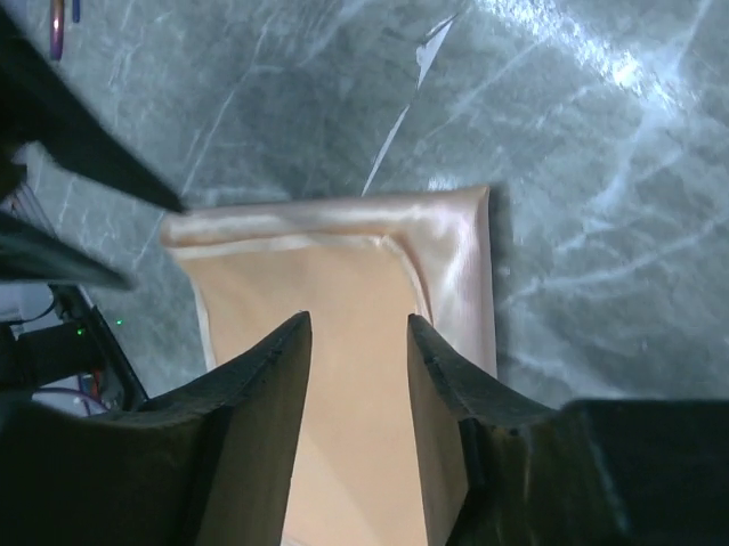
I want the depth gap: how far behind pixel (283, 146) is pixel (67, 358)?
24 centimetres.
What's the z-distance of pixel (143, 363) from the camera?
46 centimetres.
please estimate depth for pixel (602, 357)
16 centimetres.
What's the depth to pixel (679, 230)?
14 centimetres.
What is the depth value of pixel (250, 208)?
28 centimetres.
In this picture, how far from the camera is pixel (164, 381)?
43 centimetres.
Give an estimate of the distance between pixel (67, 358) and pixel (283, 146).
40 centimetres.
